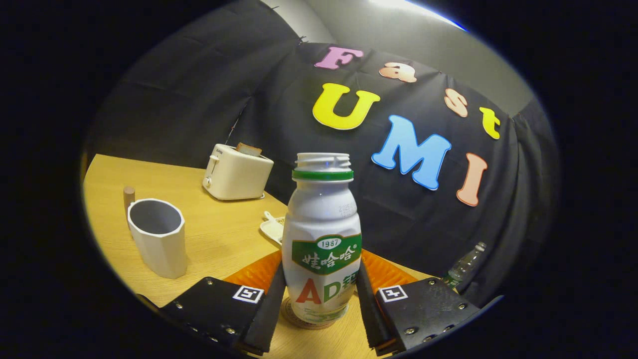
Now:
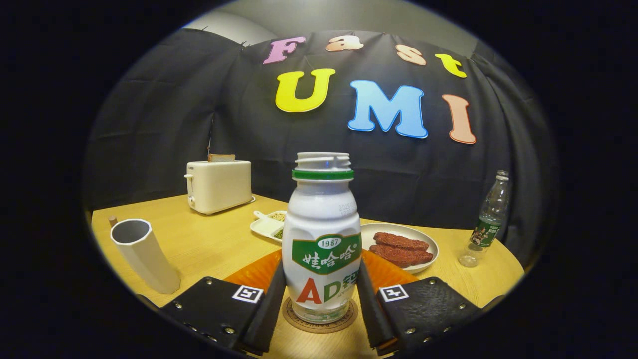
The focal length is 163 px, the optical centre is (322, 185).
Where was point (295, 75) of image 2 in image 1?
[341, 89]
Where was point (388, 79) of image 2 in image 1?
[425, 123]
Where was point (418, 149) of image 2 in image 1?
[424, 198]
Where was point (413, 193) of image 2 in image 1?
[403, 232]
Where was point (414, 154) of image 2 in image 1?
[419, 202]
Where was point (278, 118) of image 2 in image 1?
[309, 126]
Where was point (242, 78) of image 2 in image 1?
[292, 73]
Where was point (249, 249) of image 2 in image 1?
[255, 246]
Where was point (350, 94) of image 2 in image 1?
[385, 127]
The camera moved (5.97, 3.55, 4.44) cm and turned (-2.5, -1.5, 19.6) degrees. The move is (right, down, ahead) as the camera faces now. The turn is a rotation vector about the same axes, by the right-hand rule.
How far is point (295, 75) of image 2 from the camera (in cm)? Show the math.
In image 1: (341, 89)
Lens distortion: too large to triangulate
Depth ≈ 60.2 cm
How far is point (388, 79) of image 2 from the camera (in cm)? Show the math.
In image 1: (425, 123)
Lens distortion: too large to triangulate
Depth ≈ 49.7 cm
